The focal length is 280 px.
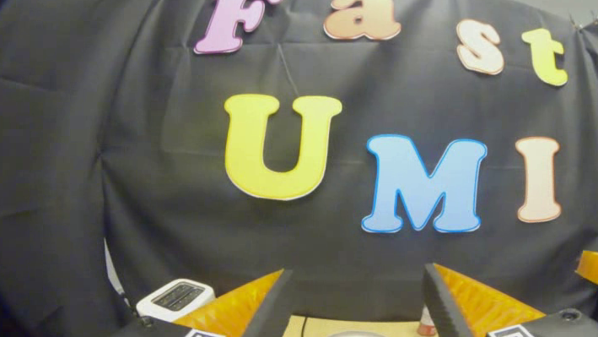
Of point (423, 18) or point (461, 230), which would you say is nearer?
point (461, 230)

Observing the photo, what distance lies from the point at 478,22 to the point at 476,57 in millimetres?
212

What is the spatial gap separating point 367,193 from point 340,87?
0.358 m

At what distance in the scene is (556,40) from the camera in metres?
0.633

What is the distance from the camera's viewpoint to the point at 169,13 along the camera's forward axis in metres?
0.880

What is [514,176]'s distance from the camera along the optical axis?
2.061 ft

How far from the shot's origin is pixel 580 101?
1.904 ft

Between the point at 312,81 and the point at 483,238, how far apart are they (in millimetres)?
751

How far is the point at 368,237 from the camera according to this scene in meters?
0.710

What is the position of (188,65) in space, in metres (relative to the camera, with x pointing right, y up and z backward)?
(-0.403, 0.390, -0.823)

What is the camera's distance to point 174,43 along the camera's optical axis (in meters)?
0.846

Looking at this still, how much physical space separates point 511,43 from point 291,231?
1.096 m

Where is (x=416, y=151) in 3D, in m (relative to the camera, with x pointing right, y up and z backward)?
(0.324, 0.051, -0.695)

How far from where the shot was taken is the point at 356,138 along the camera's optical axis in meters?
0.726

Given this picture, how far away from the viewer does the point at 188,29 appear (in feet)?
2.781

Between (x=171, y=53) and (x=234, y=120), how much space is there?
43.2cm

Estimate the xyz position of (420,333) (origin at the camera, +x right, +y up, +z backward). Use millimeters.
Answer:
(304, -535, -564)

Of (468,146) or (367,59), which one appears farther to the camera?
(367,59)

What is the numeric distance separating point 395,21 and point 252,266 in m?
1.031

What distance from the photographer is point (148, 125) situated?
827 mm

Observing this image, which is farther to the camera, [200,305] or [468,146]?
[468,146]
